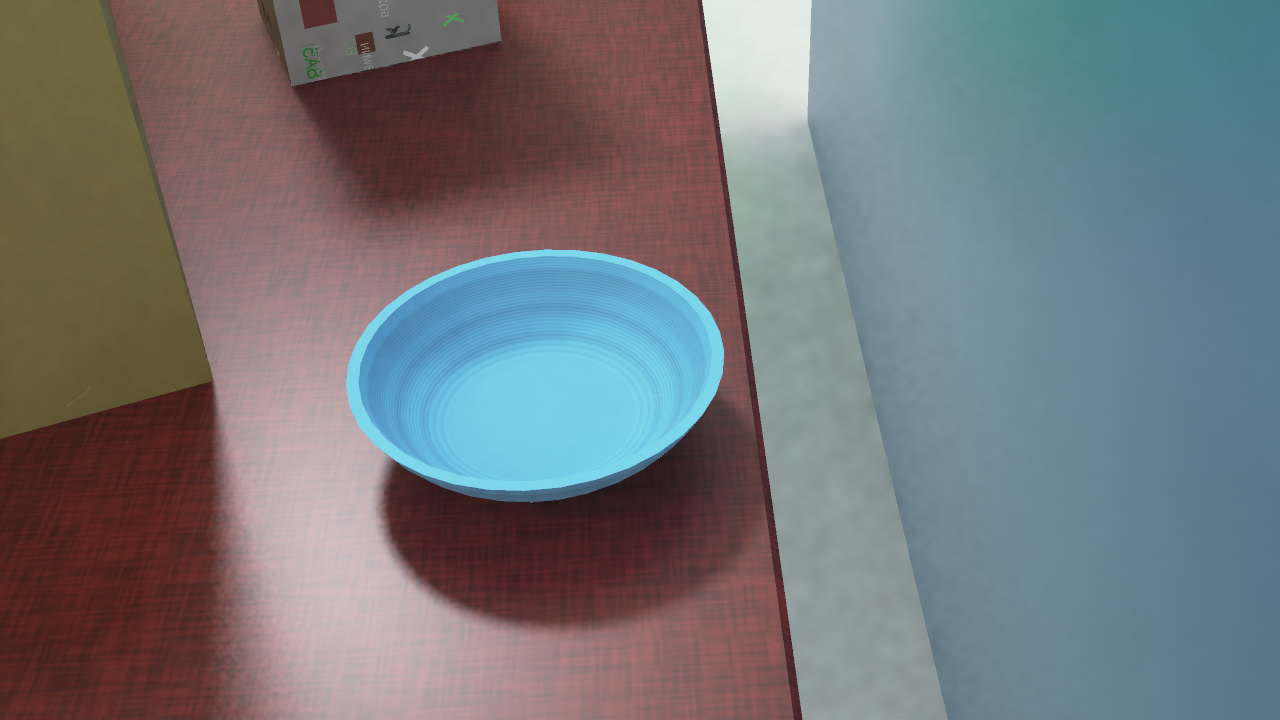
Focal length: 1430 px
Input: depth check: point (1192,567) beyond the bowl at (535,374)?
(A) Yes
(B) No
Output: (A)
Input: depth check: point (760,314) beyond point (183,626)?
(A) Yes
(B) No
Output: (A)
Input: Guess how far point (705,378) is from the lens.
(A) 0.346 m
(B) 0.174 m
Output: (A)
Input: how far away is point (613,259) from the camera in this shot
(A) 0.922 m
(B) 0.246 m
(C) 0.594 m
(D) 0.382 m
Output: (D)
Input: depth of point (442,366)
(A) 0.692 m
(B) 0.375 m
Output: (B)
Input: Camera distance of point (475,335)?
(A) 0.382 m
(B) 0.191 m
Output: (A)
